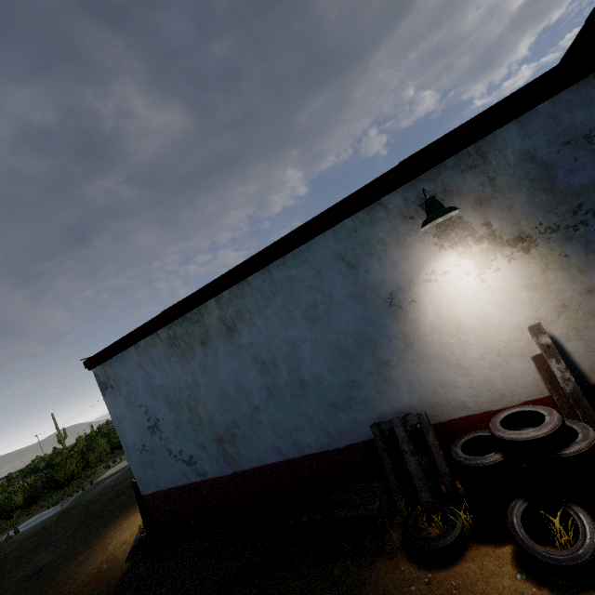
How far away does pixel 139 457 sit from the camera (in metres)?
6.82

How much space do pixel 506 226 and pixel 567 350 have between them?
162 cm

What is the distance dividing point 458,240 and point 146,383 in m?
6.52

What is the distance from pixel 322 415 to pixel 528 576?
9.26 ft

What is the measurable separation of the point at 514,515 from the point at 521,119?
426 cm

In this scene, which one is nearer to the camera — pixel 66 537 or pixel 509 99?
pixel 509 99

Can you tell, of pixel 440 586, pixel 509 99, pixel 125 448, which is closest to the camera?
pixel 440 586

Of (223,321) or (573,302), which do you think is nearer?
(573,302)

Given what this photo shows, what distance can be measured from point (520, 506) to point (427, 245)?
9.81ft

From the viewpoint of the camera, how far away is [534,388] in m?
3.68

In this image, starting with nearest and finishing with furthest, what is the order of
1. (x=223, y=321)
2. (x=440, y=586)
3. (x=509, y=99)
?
(x=440, y=586) < (x=509, y=99) < (x=223, y=321)

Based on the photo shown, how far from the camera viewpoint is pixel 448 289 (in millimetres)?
3938

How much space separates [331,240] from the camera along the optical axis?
14.8 ft

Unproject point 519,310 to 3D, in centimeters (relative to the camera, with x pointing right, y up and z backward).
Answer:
(272, -15, -365)

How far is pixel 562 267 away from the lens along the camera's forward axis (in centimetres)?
344

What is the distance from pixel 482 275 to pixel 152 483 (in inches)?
306

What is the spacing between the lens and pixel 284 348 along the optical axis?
5012 millimetres

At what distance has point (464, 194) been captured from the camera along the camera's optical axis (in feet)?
12.3

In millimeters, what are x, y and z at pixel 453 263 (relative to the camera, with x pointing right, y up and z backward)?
(2033, 443, -3885)

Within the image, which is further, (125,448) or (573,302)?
(125,448)

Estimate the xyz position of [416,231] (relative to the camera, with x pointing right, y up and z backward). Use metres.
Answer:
(1.60, 0.89, -4.02)

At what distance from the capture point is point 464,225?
3.79 meters

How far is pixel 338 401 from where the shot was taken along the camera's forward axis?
4723 mm
